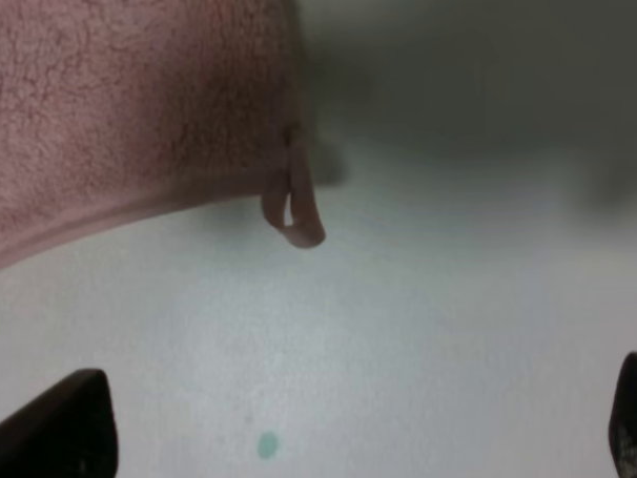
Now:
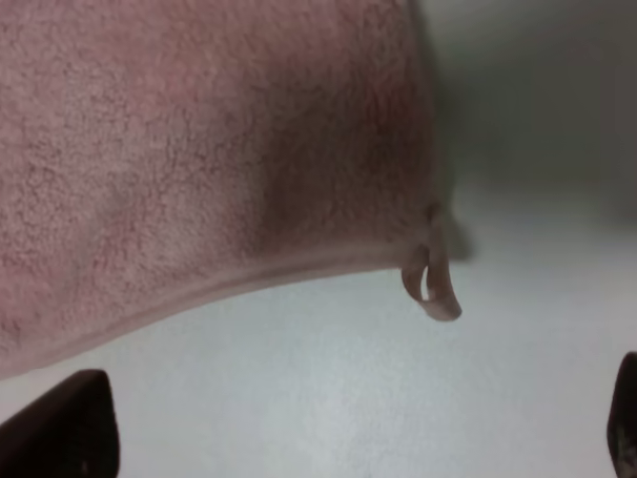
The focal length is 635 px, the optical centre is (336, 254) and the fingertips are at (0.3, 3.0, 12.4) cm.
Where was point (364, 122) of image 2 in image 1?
[209, 34]
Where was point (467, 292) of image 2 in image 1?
[335, 216]
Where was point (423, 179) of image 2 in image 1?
[276, 96]
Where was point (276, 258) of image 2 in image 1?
[126, 192]
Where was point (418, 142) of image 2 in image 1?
[268, 55]
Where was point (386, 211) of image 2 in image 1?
[239, 134]
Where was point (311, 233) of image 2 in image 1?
[162, 162]
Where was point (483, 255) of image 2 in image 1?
[351, 178]
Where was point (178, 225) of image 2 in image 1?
[12, 160]
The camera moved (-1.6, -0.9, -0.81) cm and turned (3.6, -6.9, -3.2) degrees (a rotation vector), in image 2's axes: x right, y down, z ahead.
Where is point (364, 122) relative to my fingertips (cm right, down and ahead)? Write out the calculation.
In image 1: (209, 34)
Lens distortion: small
Without the rotation = (209, 34) rotated by (-3.6, 6.9, 3.2) degrees = (300, 76)
Shift in x = 300 - 364 = -64 px
Pixels from centre = 300 - 336 = -36 px
Depth = (focal length * move right - pixels from centre * move ahead) / shift = (635 * (-1.6) - (-36) * (-0.81)) / (-64) = (-1016 - 29.16) / (-64) = -1045.16 / (-64) = 16.3 cm
Right of the camera = (x - centre x) * depth / focal length = (364 - 336) * 16.3 / 635 = 0.7 cm
Down from the camera = (y - centre y) * depth / focal length = (122 - 254) * 16.3 / 635 = -3.4 cm
From the fingertips = (right, down, depth) - fingertips = (0.7, -3.4, 16.3) - (0.3, 3.0, 12.4) = (0.4, -6.4, 3.9) cm
Would closing now pinch that exact spot? no
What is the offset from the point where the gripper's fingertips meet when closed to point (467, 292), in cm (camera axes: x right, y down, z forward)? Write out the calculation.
In image 1: (335, 216)
Lens distortion: small
Without the rotation = (335, 216) rotated by (-3.6, 6.9, 3.2) degrees = (413, 258)
Shift in x = 413 - 467 = -54 px
Pixels from centre = 413 - 336 = 77 px
Depth = (focal length * move right - pixels from centre * move ahead) / shift = (635 * (-1.6) - 77 * (-0.81)) / (-54) = (-1016 - (-62.37)) / (-54) = -953.63 / (-54) = 17.7 cm
Right of the camera = (x - centre x) * depth / focal length = (467 - 336) * 17.7 / 635 = 3.7 cm
Down from the camera = (y - centre y) * depth / focal length = (292 - 254) * 17.7 / 635 = 1.1 cm
From the fingertips = (right, down, depth) - fingertips = (3.7, 1.1, 17.7) - (0.3, 3.0, 12.4) = (3.4, -1.9, 5.3) cm
Would closing now pinch that exact spot? no
